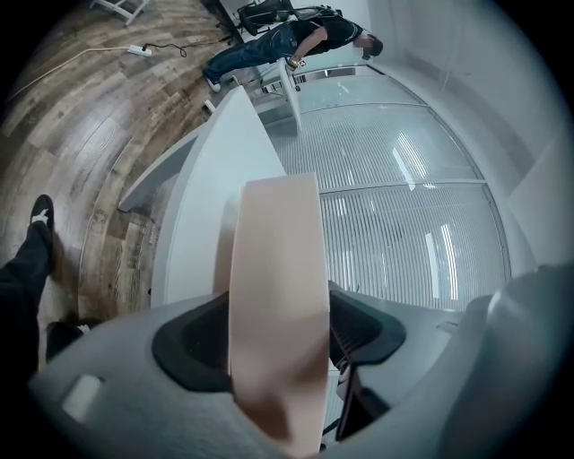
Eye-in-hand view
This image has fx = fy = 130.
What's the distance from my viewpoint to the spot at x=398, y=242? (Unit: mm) 641 mm
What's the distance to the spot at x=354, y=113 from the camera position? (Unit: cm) 103.3 cm
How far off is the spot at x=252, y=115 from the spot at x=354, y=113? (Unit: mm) 1471 mm
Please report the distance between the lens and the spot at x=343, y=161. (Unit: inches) 35.5 in
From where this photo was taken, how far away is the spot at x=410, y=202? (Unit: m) 0.674 m
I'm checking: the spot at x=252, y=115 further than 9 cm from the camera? yes
